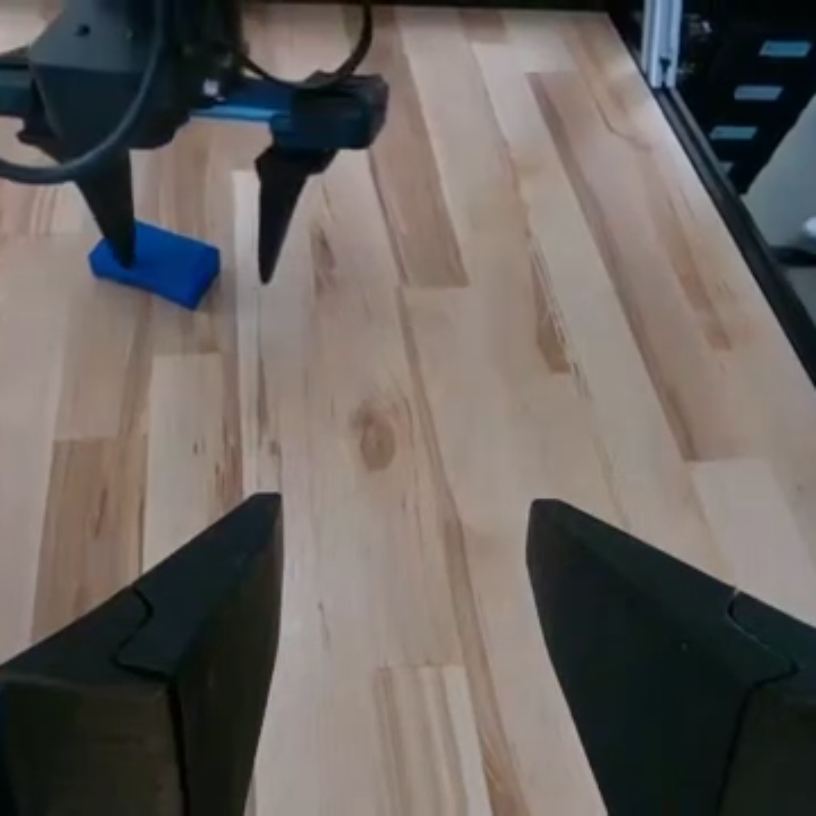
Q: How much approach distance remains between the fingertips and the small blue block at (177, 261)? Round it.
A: 12 in
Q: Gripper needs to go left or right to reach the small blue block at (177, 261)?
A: Left
